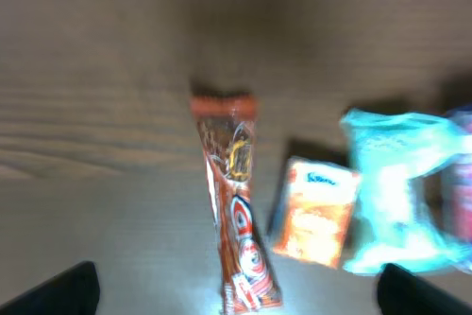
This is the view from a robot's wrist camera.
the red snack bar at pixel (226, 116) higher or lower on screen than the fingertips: Higher.
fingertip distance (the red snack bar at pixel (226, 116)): 16 centimetres.
